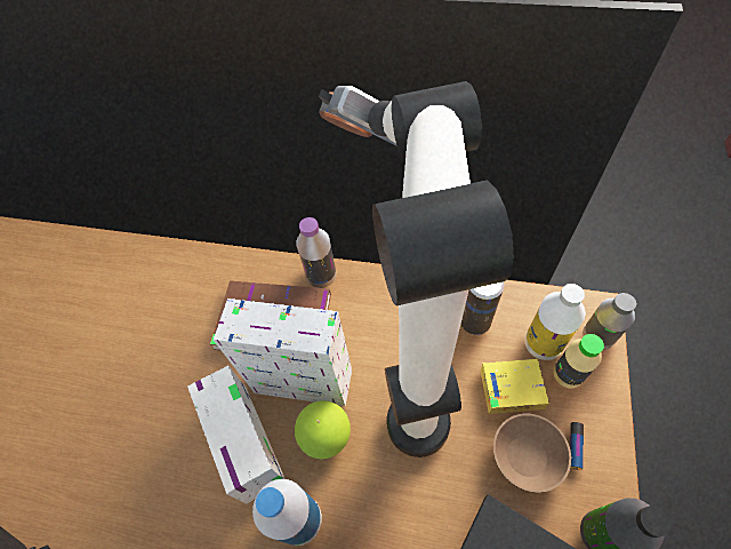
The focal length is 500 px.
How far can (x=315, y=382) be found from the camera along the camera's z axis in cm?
72.1

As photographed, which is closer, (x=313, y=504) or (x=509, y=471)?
(x=313, y=504)

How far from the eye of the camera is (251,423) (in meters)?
0.70

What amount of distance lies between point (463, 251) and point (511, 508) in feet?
1.68

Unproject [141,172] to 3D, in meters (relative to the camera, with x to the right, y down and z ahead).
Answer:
(-0.640, -0.292, 1.431)

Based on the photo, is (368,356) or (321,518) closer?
(321,518)

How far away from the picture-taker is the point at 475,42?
0.91 meters

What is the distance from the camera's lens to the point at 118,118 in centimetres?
125.7

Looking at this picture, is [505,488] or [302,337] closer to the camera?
[302,337]

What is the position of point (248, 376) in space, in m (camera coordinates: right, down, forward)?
(-0.175, 0.153, 0.750)

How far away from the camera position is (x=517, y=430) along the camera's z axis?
2.479 feet

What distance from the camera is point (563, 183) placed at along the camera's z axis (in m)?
1.16

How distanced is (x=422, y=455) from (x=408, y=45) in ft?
2.37

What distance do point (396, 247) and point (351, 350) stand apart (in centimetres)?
55.7

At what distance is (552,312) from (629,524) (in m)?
0.28

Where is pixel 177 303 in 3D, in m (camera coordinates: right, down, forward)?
(-0.345, 0.053, 0.921)

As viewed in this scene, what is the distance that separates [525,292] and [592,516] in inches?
14.44

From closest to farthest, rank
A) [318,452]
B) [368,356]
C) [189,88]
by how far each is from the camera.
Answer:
[318,452] < [368,356] < [189,88]

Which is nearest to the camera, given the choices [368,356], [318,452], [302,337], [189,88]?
[302,337]

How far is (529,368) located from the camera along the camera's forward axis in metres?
0.78

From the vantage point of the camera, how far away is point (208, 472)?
762 mm

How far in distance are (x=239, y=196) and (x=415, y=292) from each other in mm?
1202

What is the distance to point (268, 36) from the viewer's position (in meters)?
0.98
